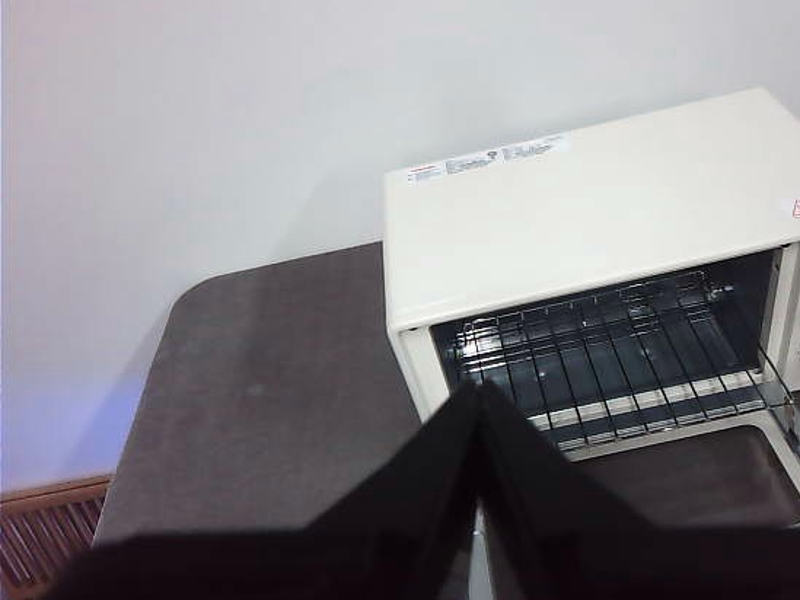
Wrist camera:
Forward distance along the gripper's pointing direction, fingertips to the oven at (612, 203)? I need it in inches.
About 15.6 in.
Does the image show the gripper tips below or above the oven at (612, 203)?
Below.
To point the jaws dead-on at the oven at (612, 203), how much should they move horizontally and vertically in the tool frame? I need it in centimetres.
Right 10.4 cm / down 6.1 cm.
